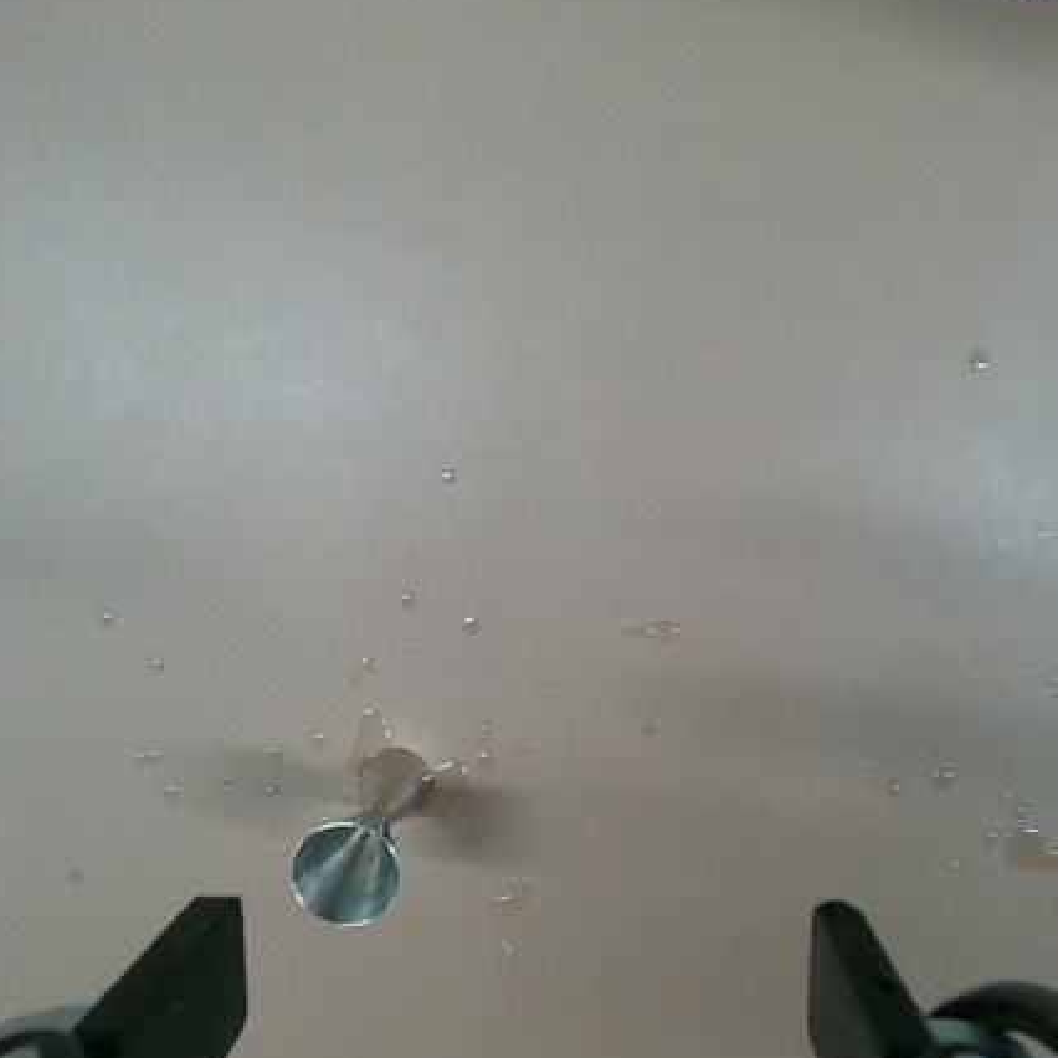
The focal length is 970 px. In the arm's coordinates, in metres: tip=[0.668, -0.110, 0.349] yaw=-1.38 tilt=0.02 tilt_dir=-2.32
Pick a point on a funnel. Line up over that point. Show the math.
Funnel: at (358, 853)
Where the gripper would land: (561, 634)
Offset right in the picture ≈ -0.091 m
Offset up in the picture ≈ -0.080 m
Picture right, in the arm's axes = (cos(yaw), sin(yaw)) = (cos(-1.38), sin(-1.38)) = (0.190, -0.982)
Picture up, in the arm's axes = (-sin(yaw), cos(yaw)) = (0.982, 0.190)
Move = offset right * picture right + offset up * picture up = -0.091 * (0.190, -0.982) + (-0.080) * (0.982, 0.190) = (-0.096, 0.074) m
Goal = tip + move = (0.668, -0.110) + (-0.096, 0.074) = (0.572, -0.036) m
Length of the move = sqrt((-0.096)^2 + 0.074^2) = 0.121 m
Lined up before moving (within 0.02 m)? 0.121 >= 0.02, so no
